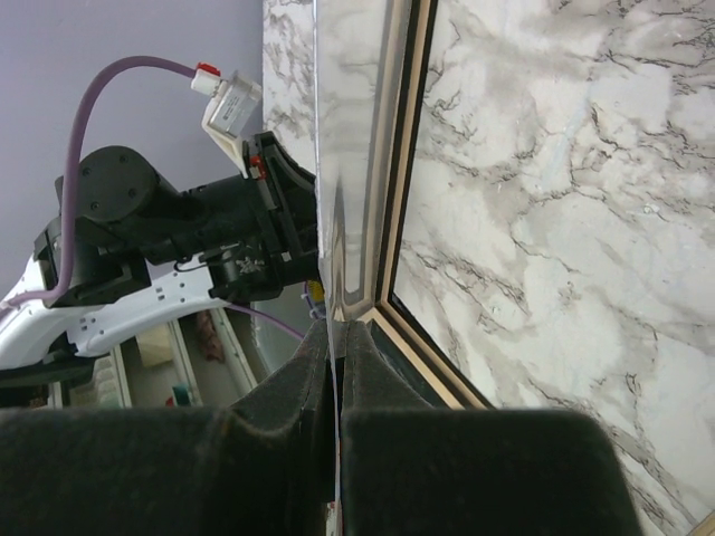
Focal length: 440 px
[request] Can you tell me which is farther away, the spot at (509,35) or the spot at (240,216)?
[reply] the spot at (240,216)
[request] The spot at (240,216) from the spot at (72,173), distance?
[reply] roughly 0.125 metres
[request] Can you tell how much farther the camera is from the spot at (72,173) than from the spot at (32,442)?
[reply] roughly 0.261 metres
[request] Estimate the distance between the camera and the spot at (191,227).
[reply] roughly 0.365 metres
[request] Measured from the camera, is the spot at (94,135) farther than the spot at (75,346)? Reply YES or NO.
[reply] YES
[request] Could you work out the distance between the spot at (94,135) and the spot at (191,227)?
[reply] roughly 0.414 metres
